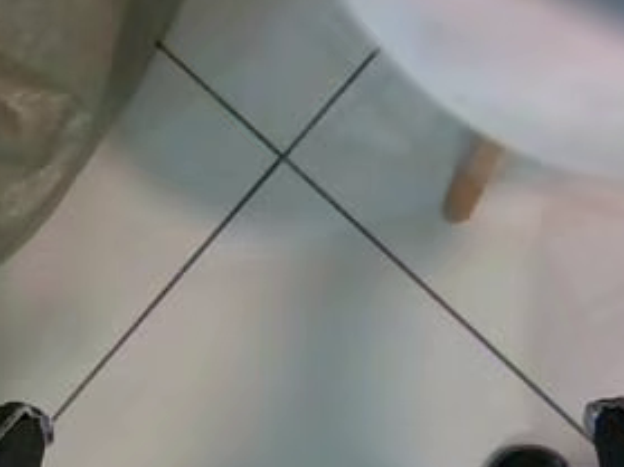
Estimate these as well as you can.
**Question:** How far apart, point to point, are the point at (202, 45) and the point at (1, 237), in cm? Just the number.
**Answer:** 20.3

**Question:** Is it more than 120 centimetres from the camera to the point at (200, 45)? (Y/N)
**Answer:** N

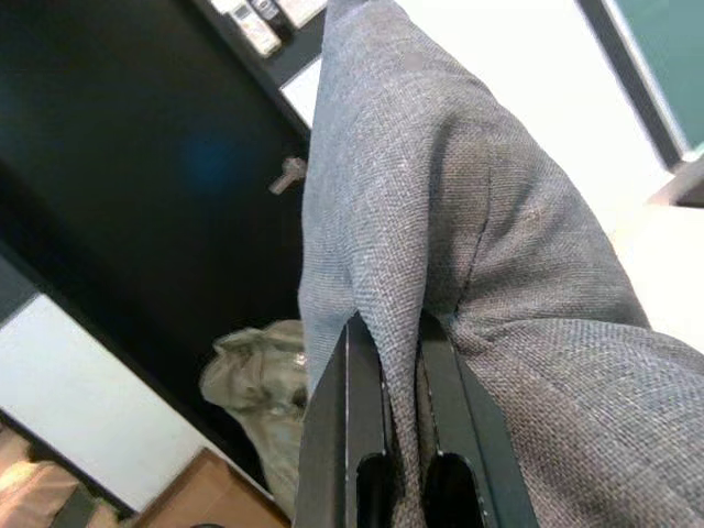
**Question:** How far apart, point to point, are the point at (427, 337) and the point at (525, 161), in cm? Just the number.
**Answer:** 6.8

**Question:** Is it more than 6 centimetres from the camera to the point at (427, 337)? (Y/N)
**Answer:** Y

